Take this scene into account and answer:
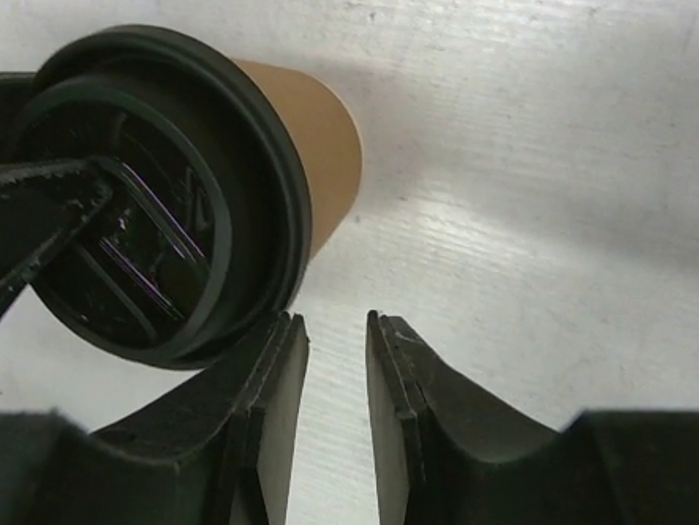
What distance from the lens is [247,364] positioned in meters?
0.104

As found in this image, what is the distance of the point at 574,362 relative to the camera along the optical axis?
22.8 centimetres

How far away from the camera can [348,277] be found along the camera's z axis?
0.818 ft

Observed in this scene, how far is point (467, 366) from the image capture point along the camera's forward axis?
0.244 m

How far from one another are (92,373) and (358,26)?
222 mm

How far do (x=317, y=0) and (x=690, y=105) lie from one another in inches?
5.04

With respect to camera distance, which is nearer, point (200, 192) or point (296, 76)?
point (200, 192)

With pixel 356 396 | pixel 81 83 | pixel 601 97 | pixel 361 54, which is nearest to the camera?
pixel 81 83

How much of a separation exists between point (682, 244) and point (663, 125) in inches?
1.54

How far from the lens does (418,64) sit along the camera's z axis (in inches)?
8.36

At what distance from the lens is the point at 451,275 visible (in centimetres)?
23.4

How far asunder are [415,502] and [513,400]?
17.1cm

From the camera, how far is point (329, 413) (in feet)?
0.900

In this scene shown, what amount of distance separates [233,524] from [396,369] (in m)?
0.041

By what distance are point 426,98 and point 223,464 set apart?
172mm

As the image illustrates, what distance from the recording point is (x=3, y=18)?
26.8 cm

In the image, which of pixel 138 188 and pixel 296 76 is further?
pixel 296 76

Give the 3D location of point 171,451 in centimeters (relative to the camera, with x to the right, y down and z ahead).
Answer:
(-1.8, 1.9, 6.5)

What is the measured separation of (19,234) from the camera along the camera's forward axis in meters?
0.140

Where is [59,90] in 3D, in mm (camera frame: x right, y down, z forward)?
(-65, -39, 136)

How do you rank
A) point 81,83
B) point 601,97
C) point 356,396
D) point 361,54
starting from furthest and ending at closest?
1. point 356,396
2. point 361,54
3. point 601,97
4. point 81,83

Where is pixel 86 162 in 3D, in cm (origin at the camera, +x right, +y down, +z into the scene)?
(-6.2, -2.3, 14.3)

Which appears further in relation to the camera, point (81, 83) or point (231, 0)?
point (231, 0)
